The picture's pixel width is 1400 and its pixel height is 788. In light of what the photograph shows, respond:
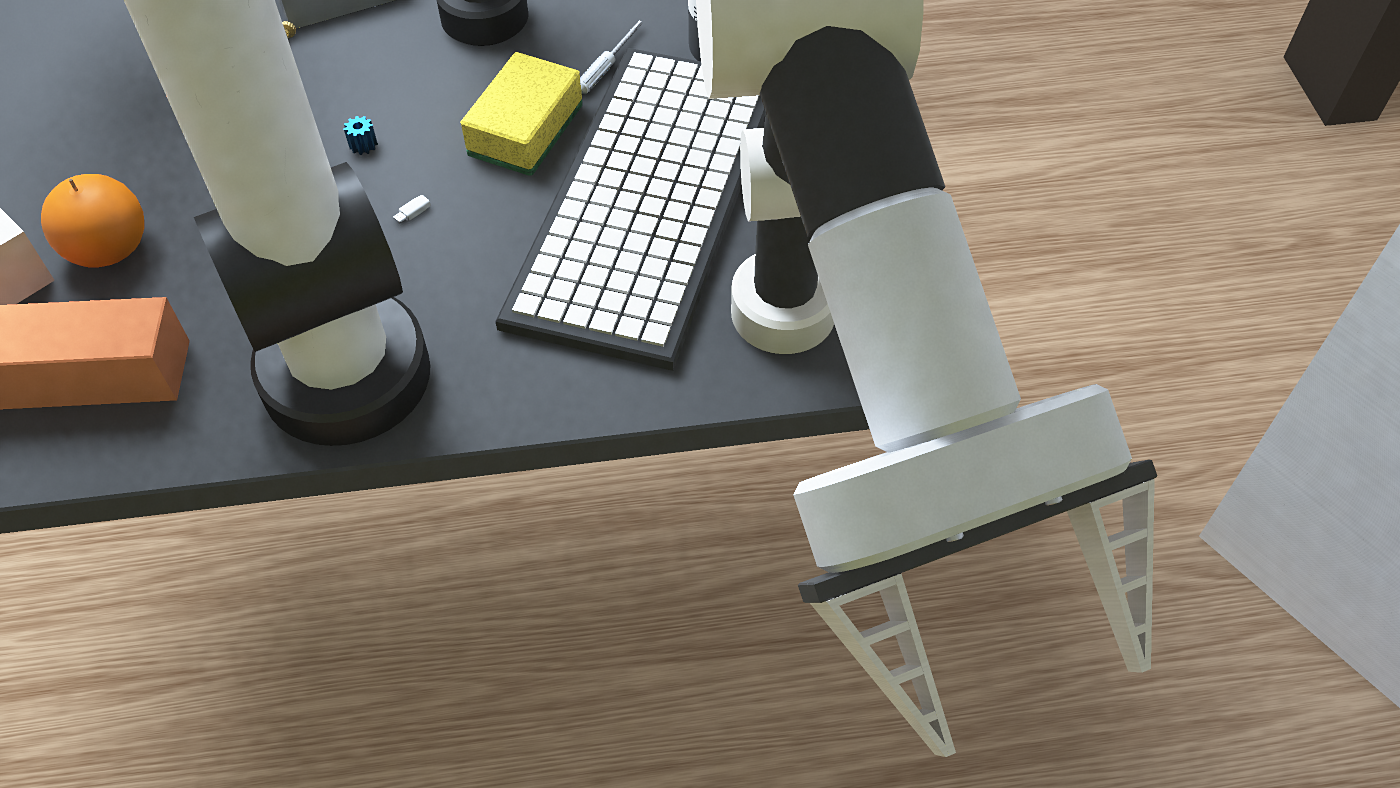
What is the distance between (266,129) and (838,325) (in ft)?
1.333

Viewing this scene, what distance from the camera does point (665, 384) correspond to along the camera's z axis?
886 mm

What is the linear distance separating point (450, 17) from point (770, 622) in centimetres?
82.5

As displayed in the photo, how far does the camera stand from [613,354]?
89.4 cm

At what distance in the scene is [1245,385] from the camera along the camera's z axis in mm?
1769

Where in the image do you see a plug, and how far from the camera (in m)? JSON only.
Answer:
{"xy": [412, 209], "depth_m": 0.971}

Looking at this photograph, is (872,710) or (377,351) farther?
(872,710)

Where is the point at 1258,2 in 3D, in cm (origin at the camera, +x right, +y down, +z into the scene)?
(97.1, -68.1, 224.0)

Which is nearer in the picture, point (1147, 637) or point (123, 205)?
point (1147, 637)

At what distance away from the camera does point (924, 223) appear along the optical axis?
36.8 centimetres

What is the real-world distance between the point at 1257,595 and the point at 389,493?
1099 mm

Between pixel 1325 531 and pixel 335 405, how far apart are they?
1126 mm

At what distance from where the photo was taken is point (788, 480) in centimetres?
168.3

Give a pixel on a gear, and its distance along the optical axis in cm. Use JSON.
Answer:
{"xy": [360, 135], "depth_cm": 100.1}

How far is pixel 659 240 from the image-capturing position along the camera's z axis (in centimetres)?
93.9

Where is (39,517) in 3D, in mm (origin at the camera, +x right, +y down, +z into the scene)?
(-432, 81, 843)

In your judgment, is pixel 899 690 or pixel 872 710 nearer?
pixel 899 690

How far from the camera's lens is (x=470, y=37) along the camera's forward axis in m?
1.078

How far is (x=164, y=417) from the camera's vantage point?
87.1 centimetres
